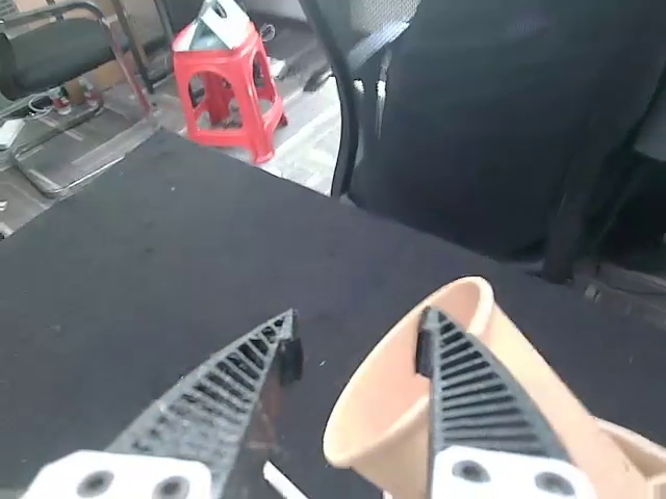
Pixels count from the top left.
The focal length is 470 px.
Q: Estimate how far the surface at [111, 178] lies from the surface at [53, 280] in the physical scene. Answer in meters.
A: about 0.131m
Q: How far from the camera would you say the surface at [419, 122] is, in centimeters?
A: about 63.4cm
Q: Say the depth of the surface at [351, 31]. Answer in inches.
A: about 27.8in
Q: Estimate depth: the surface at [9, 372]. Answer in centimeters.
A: about 37.8cm
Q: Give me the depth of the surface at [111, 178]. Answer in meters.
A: about 0.509m
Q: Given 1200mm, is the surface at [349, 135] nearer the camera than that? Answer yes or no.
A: yes
